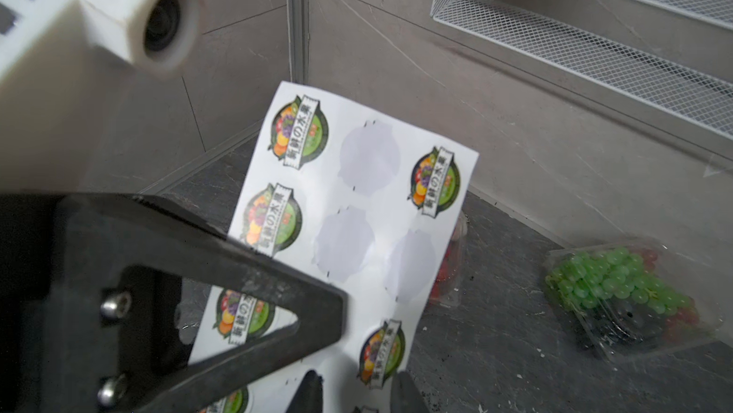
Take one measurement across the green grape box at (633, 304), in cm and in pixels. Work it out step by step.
Actual size ≈ 16.1 cm
Edges: (625, 241), (641, 357)
Apparent size = √((641 - 625)² + (357 - 241)²) = 117 px
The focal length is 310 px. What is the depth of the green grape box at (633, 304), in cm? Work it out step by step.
Distance = focal length × actual size / apparent size = 310 × 16.1 / 117 = 42.7 cm
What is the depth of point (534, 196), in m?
0.59
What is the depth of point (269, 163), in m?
0.10
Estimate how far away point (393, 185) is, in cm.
10.7
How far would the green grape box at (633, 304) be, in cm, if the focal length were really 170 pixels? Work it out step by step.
Distance = focal length × actual size / apparent size = 170 × 16.1 / 117 = 23.4 cm
